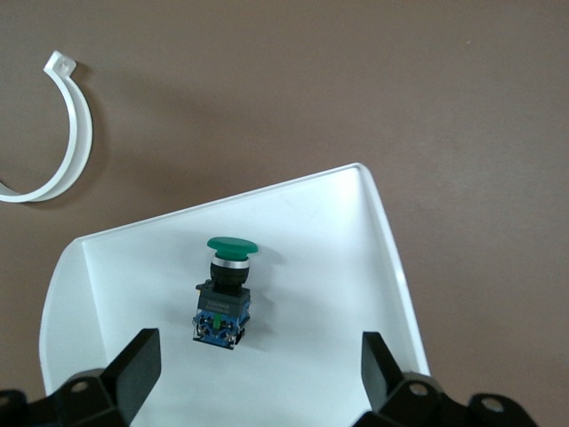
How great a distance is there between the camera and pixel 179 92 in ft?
1.182

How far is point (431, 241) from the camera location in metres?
0.324

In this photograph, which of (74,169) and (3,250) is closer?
(74,169)

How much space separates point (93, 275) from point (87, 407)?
229mm

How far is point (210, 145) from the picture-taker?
1.167 feet

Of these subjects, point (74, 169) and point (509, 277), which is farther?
point (74, 169)

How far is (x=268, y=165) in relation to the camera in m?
0.346

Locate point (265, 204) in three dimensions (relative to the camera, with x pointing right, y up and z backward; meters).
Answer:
(-0.017, 0.009, -0.283)

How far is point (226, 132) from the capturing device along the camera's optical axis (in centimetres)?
35.3

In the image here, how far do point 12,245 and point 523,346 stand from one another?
0.549 metres

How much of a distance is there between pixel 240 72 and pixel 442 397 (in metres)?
0.331

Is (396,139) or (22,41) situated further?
(22,41)

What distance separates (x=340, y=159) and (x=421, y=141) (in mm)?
77

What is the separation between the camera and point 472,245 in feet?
1.044

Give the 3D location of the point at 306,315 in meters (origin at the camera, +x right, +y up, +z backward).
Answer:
(0.016, -0.081, -0.279)

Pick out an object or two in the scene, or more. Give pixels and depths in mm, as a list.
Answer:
- drawer (329, 241): 276 mm
- button (227, 285): 265 mm

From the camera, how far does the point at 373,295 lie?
0.891 feet

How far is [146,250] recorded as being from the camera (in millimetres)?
300
